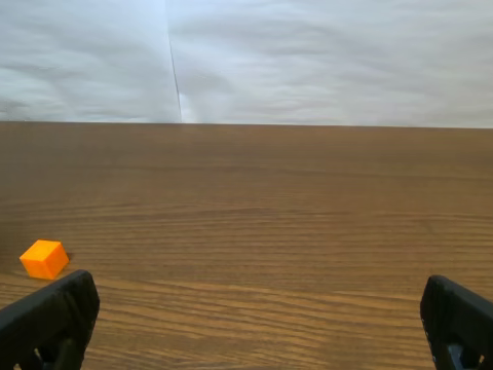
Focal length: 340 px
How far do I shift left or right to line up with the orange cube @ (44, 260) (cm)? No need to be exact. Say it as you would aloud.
twenty-one centimetres to the left
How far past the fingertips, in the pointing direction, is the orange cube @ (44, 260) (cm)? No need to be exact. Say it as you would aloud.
fourteen centimetres
